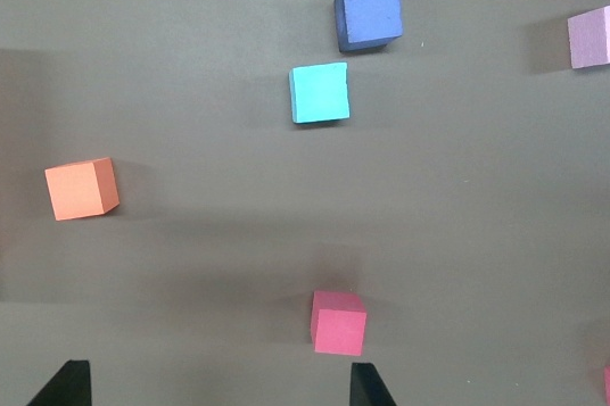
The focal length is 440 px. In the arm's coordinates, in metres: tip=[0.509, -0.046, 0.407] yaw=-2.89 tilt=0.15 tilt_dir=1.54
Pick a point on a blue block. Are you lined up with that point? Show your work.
Blue block: at (367, 7)
Going straight down, the gripper lands at: (255, 182)
Offset right in the picture ≈ 0.122 m
Offset up in the picture ≈ 0.196 m
Picture right, in the arm's axes = (cos(yaw), sin(yaw)) = (cos(-2.89), sin(-2.89)) = (-0.969, -0.249)
Picture up, in the arm's axes = (-sin(yaw), cos(yaw)) = (0.249, -0.969)
Move = offset right · picture right + offset up · picture up = 0.122 · (-0.969, -0.249) + 0.196 · (0.249, -0.969) = (-0.069, -0.220) m
New position = tip + move = (0.509, -0.046) + (-0.069, -0.220) = (0.440, -0.266) m
Length of the move = √((-0.069)² + (-0.220)²) = 0.231 m
Lined up (within 0.02 m)? 0.231 ≥ 0.02, so no
